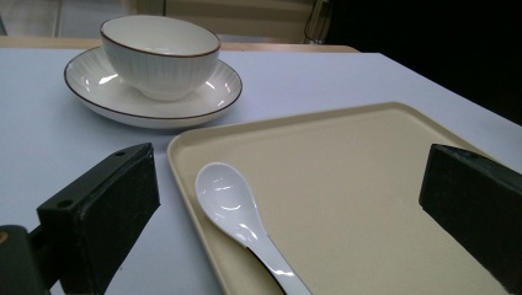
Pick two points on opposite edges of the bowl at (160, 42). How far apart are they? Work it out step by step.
True size ≈ 10.2 cm
Edges: (104, 49), (214, 67)
Size in pixels = √((214 − 104)² + (67 − 49)²) = 111 px
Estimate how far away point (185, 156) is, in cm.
24.0
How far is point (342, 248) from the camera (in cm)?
20.1
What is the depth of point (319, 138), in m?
0.311
